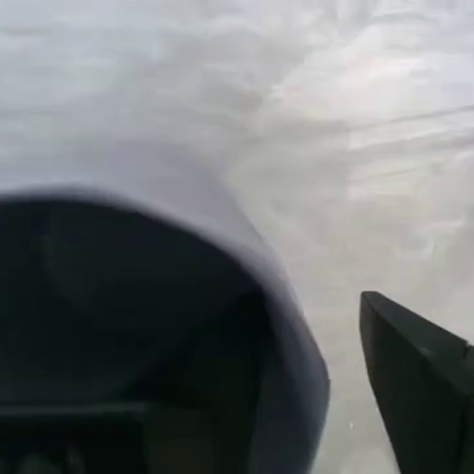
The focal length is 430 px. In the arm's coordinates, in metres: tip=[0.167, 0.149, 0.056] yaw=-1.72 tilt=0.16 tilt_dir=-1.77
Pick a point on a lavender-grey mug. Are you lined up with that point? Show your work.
Lavender-grey mug: pixel (256, 303)
Where the gripper would land: (281, 221)
Gap right in the image ≈ -0.017 m
Gap up in the image ≈ 0.008 m, after correcting for the viewing angle (in raw pixels, the point is below the landing spot)
Image right, in the arm's axes = (cos(yaw), sin(yaw)) = (cos(-1.72), sin(-1.72)) = (-0.149, -0.989)
Image up, in the arm's axes = (-sin(yaw), cos(yaw)) = (0.989, -0.149)
Move = gap right × image right + gap up × image up = -0.017 × (-0.149, -0.989) + 0.008 × (0.989, -0.149) = (0.010, 0.016) m
Target = tip + move = (0.167, 0.149) + (0.010, 0.016) = (0.177, 0.165) m
Distance to move = √(0.010² + 0.016²) = 0.019 m
Lined up (within 0.02 m)? 0.019 < 0.02, so yes
